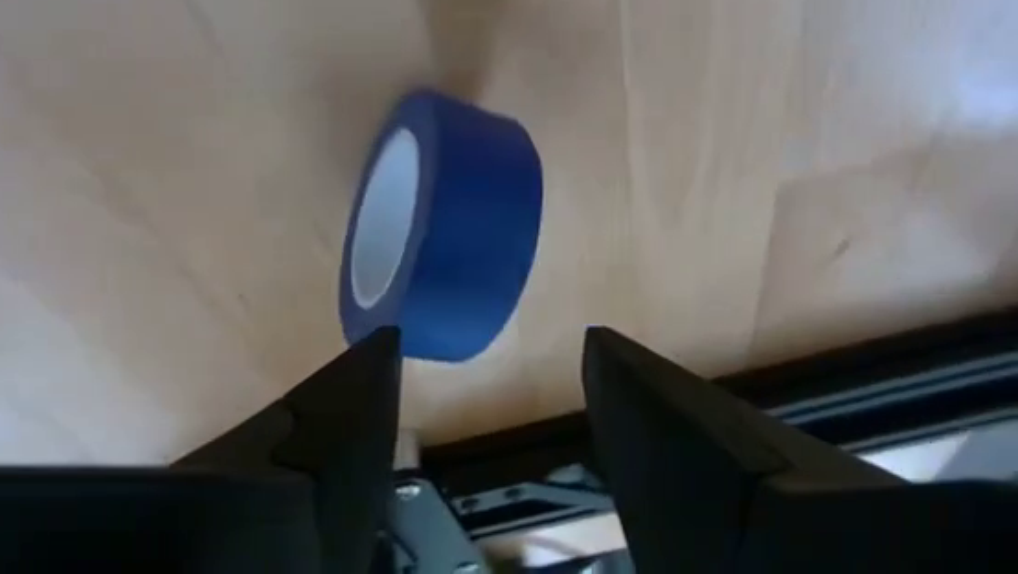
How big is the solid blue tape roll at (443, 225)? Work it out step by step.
Physical span ~ 5.4 cm
Edge pixels: (411, 355), (475, 107)
Span in the image = sqrt((475 - 411)**2 + (355 - 107)**2) = 256 px
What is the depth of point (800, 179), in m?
0.190
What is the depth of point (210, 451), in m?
0.061
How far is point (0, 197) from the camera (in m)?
0.160
